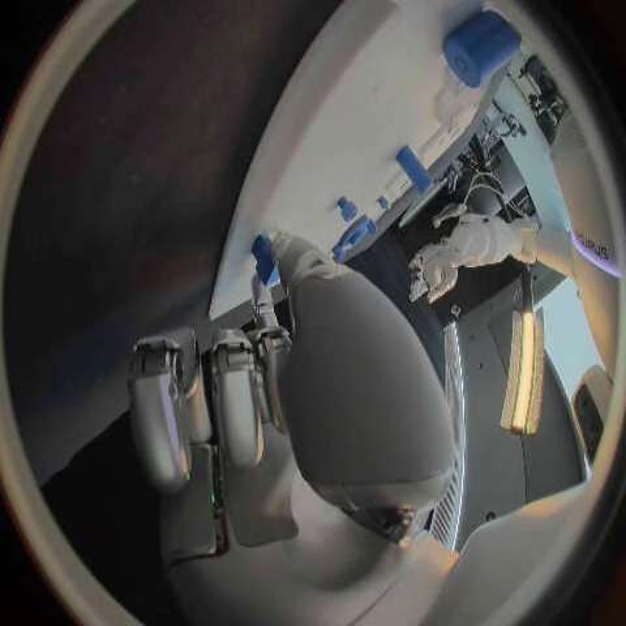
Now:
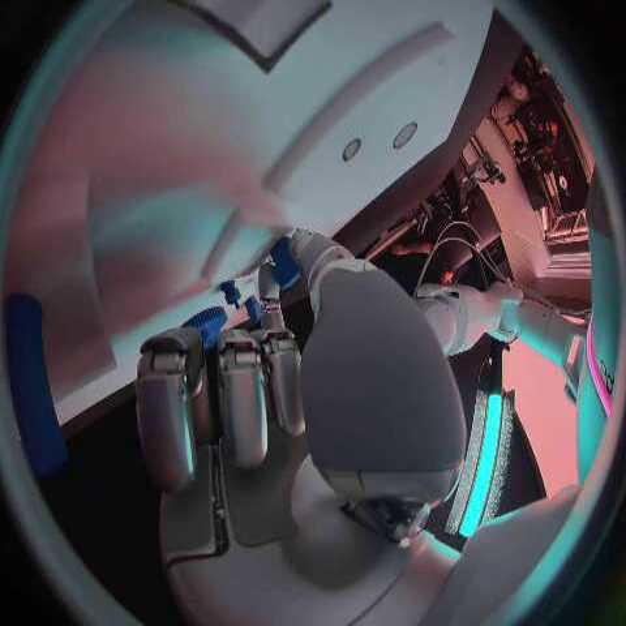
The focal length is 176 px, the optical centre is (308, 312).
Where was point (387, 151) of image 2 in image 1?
[447, 139]
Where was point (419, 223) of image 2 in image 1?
[449, 181]
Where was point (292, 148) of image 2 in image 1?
[428, 141]
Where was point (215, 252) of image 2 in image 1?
[397, 174]
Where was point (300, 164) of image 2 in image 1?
[430, 147]
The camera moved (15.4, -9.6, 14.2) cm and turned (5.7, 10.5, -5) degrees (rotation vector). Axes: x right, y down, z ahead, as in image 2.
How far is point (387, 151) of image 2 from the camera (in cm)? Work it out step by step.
In image 1: (447, 139)
Lens distortion: too large to triangulate
Depth by eye ≈ 10.3 cm
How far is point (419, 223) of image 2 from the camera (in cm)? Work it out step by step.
In image 1: (449, 181)
Lens distortion: too large to triangulate
Depth by eye ≈ 112.8 cm
